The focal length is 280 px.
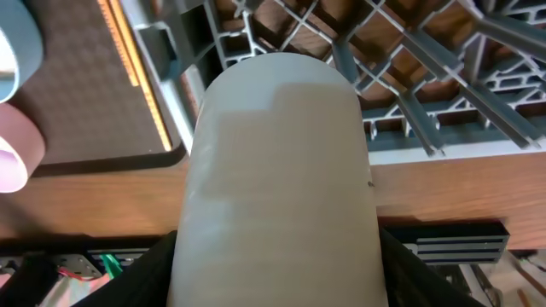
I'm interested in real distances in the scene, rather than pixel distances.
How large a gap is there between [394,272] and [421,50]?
0.502ft

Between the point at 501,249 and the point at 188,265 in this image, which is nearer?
the point at 188,265

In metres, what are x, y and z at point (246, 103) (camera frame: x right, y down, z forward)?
(-0.007, -0.014, 0.082)

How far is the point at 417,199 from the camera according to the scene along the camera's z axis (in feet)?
1.082

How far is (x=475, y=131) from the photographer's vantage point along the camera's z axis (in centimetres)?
25.0

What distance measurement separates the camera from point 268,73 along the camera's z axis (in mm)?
85

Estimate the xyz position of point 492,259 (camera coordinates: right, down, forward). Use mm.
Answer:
(288, 139, 355)

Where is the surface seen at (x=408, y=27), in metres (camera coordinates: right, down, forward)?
(0.107, -0.097, 0.213)

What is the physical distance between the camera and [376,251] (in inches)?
3.13

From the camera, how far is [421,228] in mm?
354

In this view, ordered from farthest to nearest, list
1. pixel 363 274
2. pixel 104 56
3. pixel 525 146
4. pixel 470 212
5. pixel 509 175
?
pixel 470 212, pixel 509 175, pixel 104 56, pixel 525 146, pixel 363 274

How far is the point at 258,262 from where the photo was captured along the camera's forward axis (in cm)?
6.4

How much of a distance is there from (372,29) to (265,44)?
3.45 inches

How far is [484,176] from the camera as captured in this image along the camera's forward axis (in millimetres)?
299

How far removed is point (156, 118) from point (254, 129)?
0.808 ft

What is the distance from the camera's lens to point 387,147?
0.856 ft

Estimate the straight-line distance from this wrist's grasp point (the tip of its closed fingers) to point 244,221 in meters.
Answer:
0.032

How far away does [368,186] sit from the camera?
3.40 inches

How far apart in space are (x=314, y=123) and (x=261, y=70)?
24 mm

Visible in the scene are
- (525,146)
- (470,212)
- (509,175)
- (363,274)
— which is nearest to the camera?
(363,274)

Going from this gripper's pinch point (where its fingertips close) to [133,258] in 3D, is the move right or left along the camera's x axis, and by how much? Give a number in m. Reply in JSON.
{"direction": "left", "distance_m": 0.036}

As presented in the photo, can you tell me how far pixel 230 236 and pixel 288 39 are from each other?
7.90 inches

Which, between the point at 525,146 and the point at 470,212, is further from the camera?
the point at 470,212

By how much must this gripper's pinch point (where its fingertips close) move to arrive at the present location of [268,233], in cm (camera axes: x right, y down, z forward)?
(0.0, -1.5, -2.8)

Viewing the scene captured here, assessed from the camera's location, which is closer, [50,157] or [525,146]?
[525,146]

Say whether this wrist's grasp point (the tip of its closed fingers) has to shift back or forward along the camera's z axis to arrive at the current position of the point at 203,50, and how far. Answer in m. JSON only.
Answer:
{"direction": "forward", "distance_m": 0.113}

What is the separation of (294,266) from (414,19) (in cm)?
22.7
